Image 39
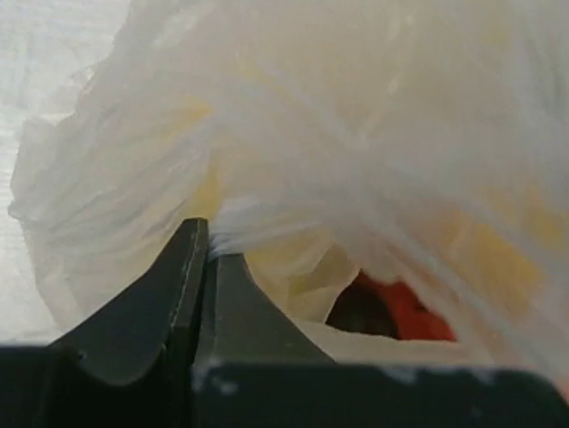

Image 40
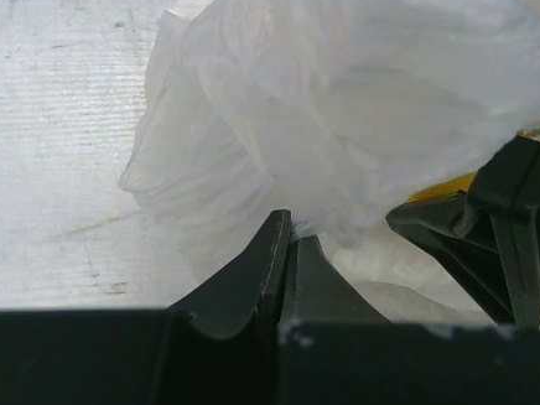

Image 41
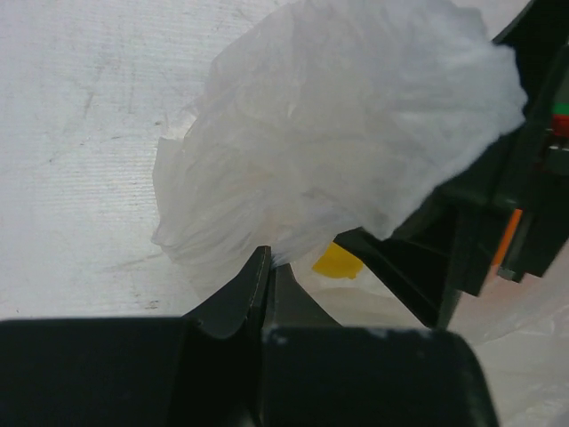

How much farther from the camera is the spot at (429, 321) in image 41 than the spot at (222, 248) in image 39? 0.9 inches
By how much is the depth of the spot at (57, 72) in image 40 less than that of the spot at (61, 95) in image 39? 1.7 inches
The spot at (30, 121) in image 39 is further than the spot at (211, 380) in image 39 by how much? ~9.6 inches
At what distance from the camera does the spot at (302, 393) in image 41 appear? ~1.1 inches
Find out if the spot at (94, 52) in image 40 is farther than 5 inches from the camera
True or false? true
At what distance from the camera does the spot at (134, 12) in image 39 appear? ~11.6 inches
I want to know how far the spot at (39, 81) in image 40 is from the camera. ~9.4 inches
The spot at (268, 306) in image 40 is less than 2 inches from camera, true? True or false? false
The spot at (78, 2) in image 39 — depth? ~11.4 inches
